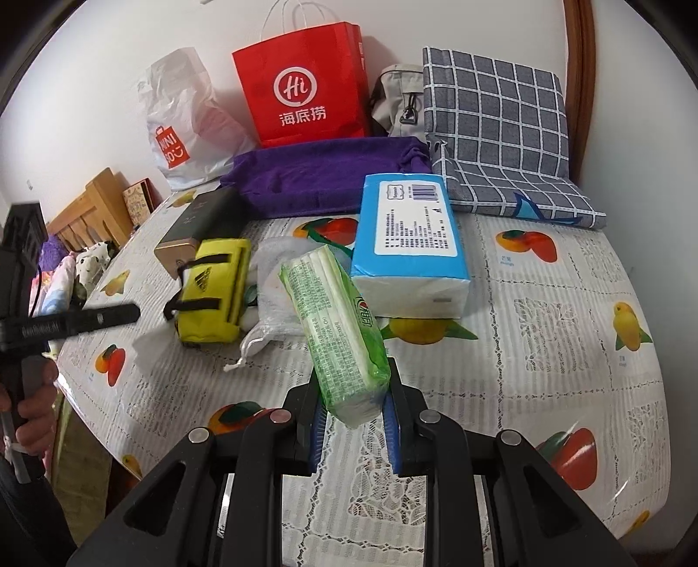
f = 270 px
1. How do the red paper bag at (305, 83) and pixel (278, 438) compare, which is closer to the camera?
1: pixel (278, 438)
2: the red paper bag at (305, 83)
1
2. Depth to the blue tissue pack at (408, 244), please.
1: 20.4 centimetres
2: 12.9 centimetres
3: 50.5 centimetres
4: 32.1 centimetres
1
3. At what distance from the camera does the purple cloth at (323, 174) appear?
1: 41.8 centimetres
2: 9.9 centimetres
3: 4.8 centimetres
4: 20.4 centimetres
1
4. How distant is the checked cushion at (497, 130) from the purple cloth at (323, 174)?
1: 30.6 centimetres
2: 56.7 centimetres
1
5. depth from camera for the white plastic bag at (188, 122)
1: 78.8 centimetres
2: 116.6 centimetres
3: 36.0 centimetres
4: 53.3 centimetres
3
6. Tell me how far into the scene the checked cushion at (497, 130) sits, measured from the camera.
1: 19.7 centimetres
2: 54.7 centimetres
3: 91.0 centimetres
4: 32.9 centimetres
4
